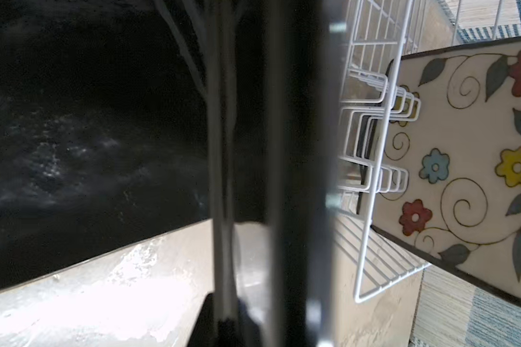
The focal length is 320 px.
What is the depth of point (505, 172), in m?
0.29
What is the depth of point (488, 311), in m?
0.75
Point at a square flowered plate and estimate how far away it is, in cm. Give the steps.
Position in the image: (485, 149)
Edges: (452, 273), (499, 41)
Size in the image = sqrt((499 - 452)^2 + (273 - 41)^2) = 237 px
Actual size ≈ 21.5 cm
Depth = focal length * actual size / size in the image = 320 * 21.5 / 237 = 29.0 cm
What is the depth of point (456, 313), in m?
0.79
